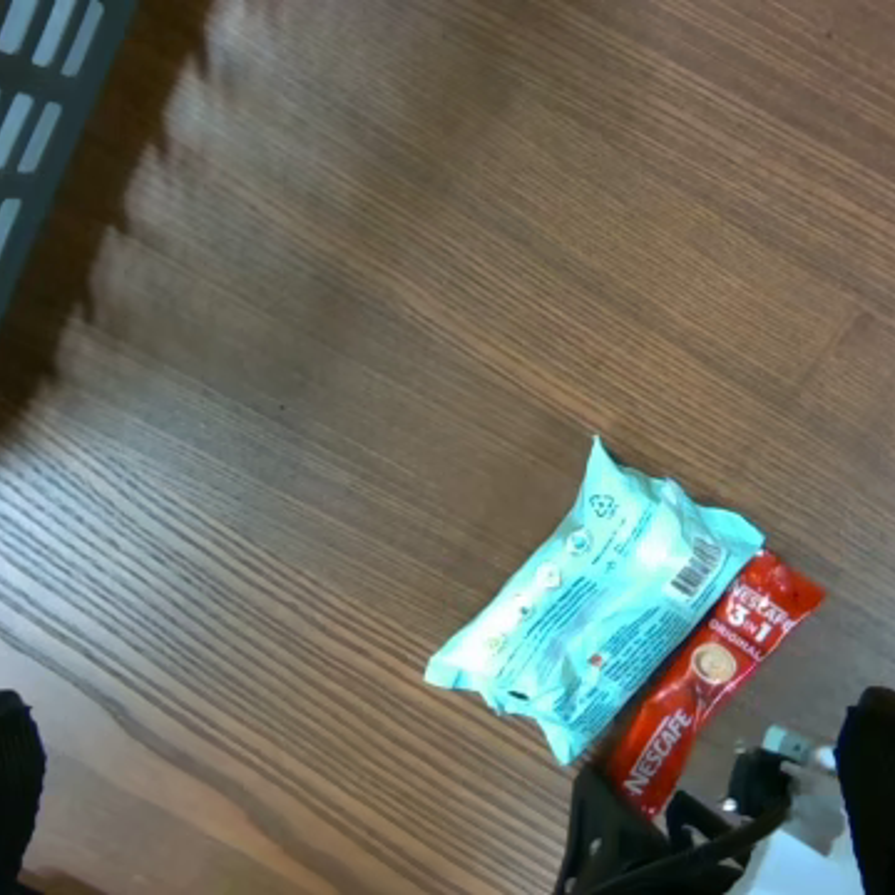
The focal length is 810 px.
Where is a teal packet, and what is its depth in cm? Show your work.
Pixel: (587, 617)
Opposite edges: (515, 712), (679, 490)
Apparent size = sqrt((679 - 515)^2 + (712 - 490)^2) = 276 px
True size: about 11.9 cm
Depth = focal length * true size / apparent size = 810 * 11.9 / 276 = 34.9 cm
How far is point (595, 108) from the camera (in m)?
0.312
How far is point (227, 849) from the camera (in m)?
0.401
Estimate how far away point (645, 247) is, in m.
0.323
